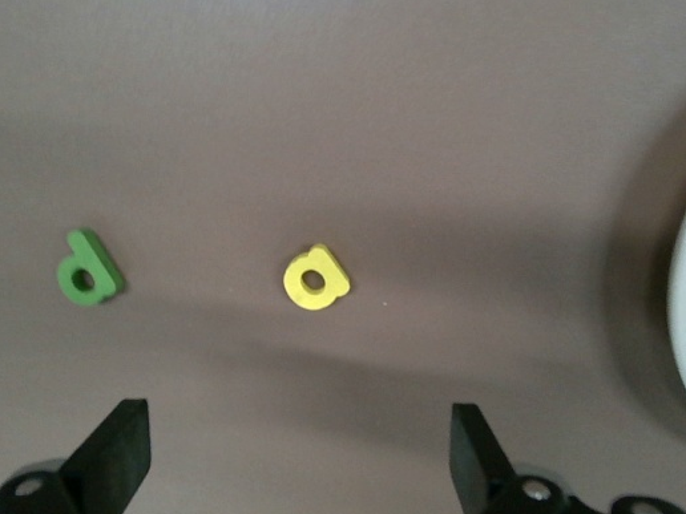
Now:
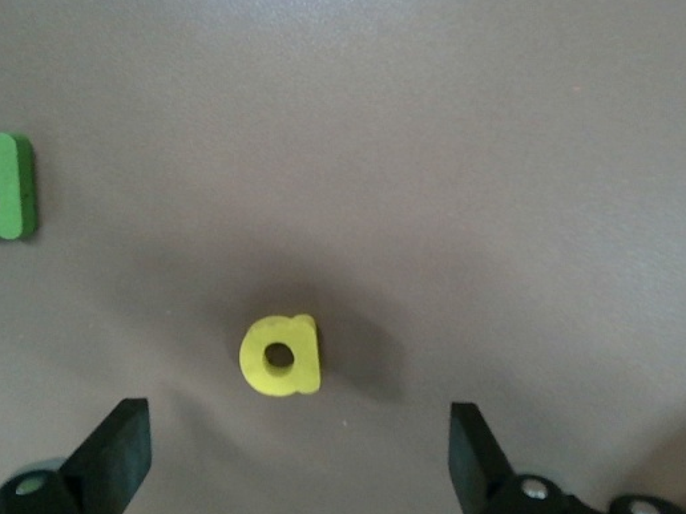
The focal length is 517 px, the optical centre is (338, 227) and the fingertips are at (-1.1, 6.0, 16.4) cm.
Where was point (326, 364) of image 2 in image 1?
[350, 270]
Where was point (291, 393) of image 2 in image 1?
[334, 300]
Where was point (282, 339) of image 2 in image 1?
[309, 267]
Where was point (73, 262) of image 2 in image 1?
[156, 289]
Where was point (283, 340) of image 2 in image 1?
[310, 267]
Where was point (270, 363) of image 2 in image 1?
[309, 286]
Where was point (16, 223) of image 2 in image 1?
[111, 283]
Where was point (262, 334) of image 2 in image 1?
[294, 269]
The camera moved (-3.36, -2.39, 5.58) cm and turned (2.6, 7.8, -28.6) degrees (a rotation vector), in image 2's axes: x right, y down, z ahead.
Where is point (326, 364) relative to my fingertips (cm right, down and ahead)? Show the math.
Same point in image 1: (350, 270)
Lens distortion: small
Corrected for the turn = (350, 270) rotated by (-2.6, -7.8, 28.6) degrees = (254, 276)
Parallax in y = 276 - 364 = -88 px
Pixels from centre = 276 - 227 = 49 px
Depth = (focal length * move down - pixels from centre * move ahead) / parallax = (517 * (-2.39) - 49 * 5.58) / (-88) = (-1235.63 - 273.42) / (-88) = -1509.05 / (-88) = 17.1 cm
Right of the camera = (x - centre x) * depth / focal length = (326 - 338) * 17.1 / 517 = -0.4 cm
Down from the camera = (y - centre y) * depth / focal length = (364 - 227) * 17.1 / 517 = 4.5 cm
From the fingertips = (right, down, depth) - fingertips = (-0.4, 4.5, 17.1) - (-1.1, 6.0, 16.4) = (0.7, -1.5, 0.7) cm
Between the fingers? maybe
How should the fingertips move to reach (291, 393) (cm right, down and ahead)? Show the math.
Same point in image 1: (334, 300)
Lens distortion: small
Corrected for the turn = (334, 300) rotated by (-2.6, -7.8, 28.6) degrees = (224, 296)
Parallax in y = 296 - 393 = -97 px
Pixels from centre = 296 - 227 = 69 px
Depth = (focal length * move down - pixels from centre * move ahead) / parallax = (517 * (-2.39) - 69 * 5.58) / (-97) = (-1235.63 - 385.02) / (-97) = -1620.65 / (-97) = 16.7 cm
Right of the camera = (x - centre x) * depth / focal length = (291 - 338) * 16.7 / 517 = -1.5 cm
Down from the camera = (y - centre y) * depth / focal length = (393 - 227) * 16.7 / 517 = 5.4 cm
From the fingertips = (right, down, depth) - fingertips = (-1.5, 5.4, 16.7) - (-1.1, 6.0, 16.4) = (-0.4, -0.6, 0.3) cm
Between the fingers? yes
